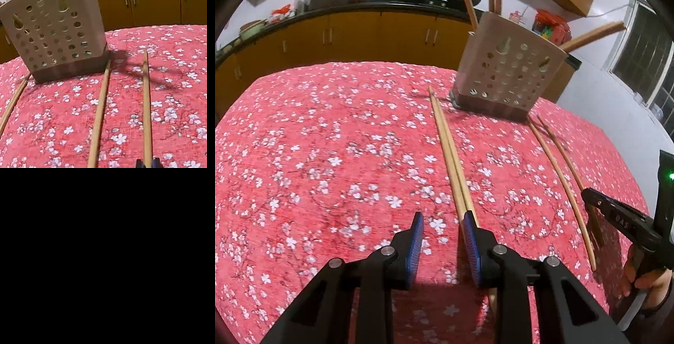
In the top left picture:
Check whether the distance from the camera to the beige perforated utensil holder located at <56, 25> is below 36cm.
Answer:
Yes
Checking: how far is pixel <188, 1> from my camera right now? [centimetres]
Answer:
111.1cm
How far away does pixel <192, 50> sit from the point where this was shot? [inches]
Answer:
9.2in
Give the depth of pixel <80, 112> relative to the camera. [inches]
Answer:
7.3in
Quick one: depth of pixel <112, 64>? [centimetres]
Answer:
24.8cm
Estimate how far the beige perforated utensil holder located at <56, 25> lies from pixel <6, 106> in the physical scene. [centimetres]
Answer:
15.6cm
